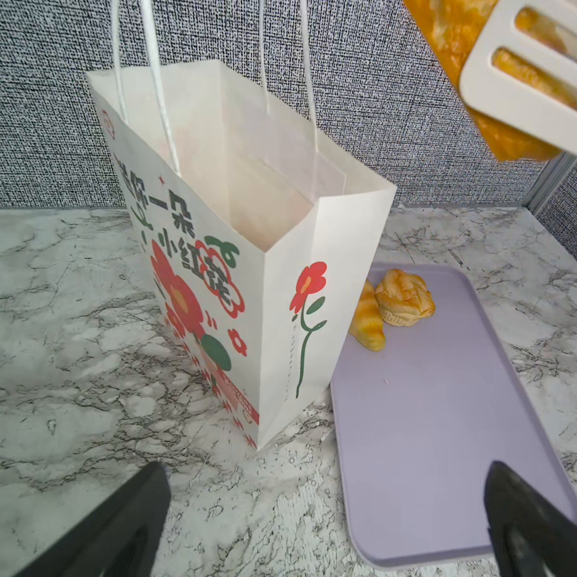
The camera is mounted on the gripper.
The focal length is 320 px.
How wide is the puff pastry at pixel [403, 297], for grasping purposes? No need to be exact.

8 cm.

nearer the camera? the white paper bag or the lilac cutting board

The white paper bag.

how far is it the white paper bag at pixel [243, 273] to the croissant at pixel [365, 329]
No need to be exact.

28 cm.

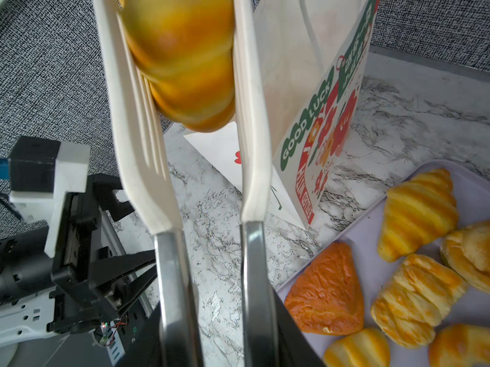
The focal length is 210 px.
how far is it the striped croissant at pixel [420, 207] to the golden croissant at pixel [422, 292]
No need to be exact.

10 cm.

